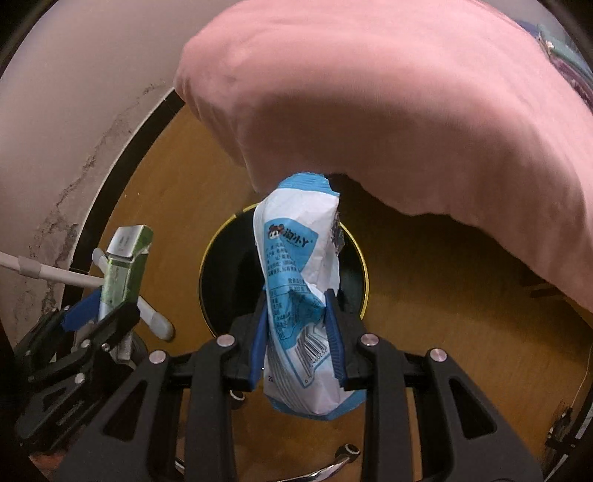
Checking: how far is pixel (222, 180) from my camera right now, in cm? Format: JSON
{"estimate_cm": 68.3}

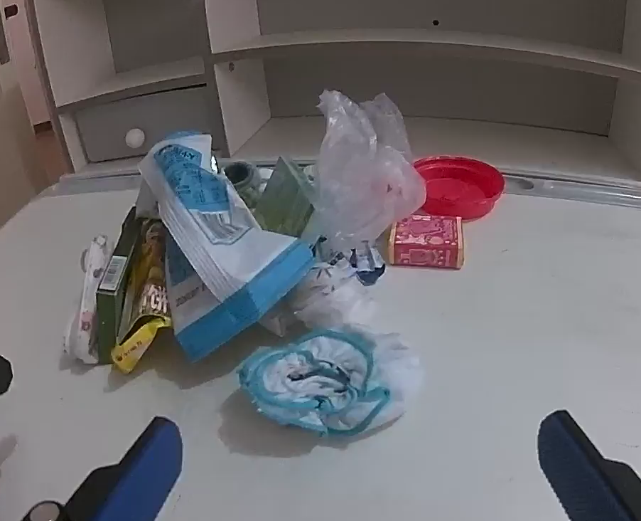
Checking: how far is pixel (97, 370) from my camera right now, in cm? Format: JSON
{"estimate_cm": 24.6}

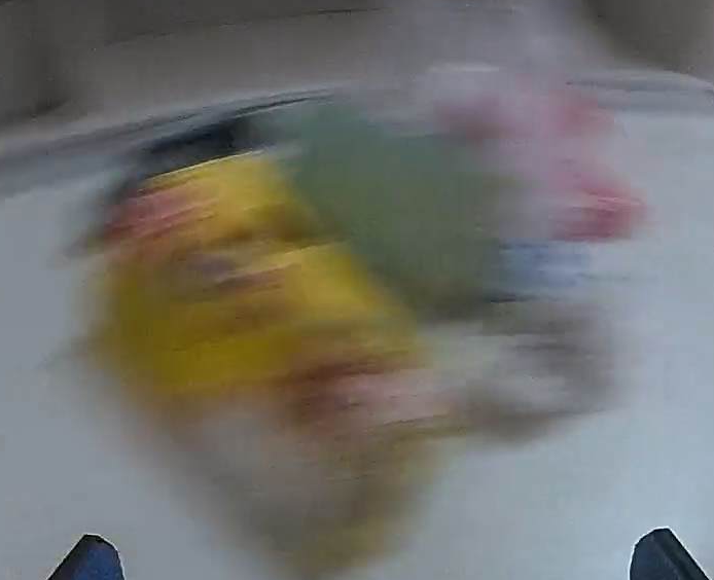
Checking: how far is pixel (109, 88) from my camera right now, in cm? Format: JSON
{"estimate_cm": 37.2}

